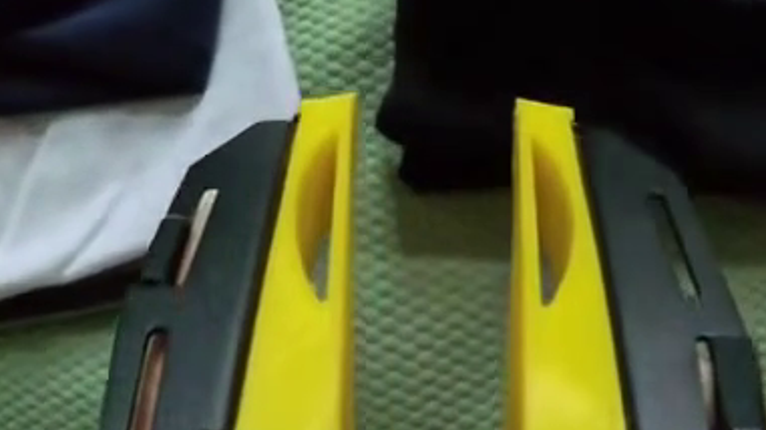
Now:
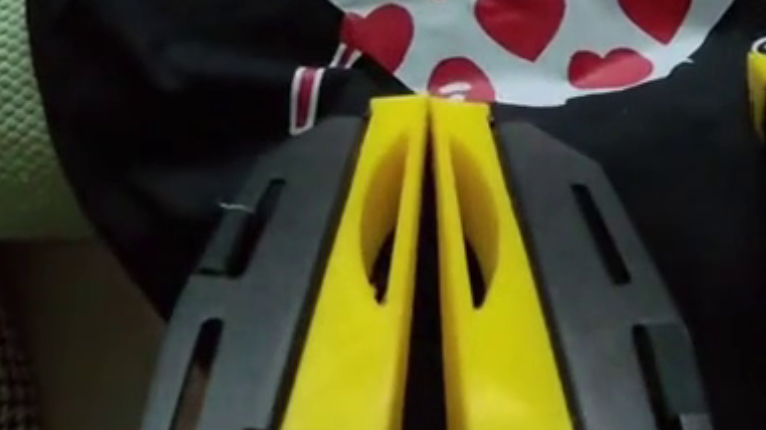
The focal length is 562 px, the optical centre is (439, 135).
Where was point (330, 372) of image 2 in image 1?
moved
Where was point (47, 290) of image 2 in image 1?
hidden
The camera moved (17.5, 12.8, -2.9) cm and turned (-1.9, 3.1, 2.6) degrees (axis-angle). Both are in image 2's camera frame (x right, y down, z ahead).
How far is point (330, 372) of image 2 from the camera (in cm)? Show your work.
In image 1: it moved, so can't triangulate
Estimated depth ~ 7.0 cm
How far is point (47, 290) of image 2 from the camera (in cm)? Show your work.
In image 1: hidden, so can't triangulate
Estimated depth ~ 56.3 cm
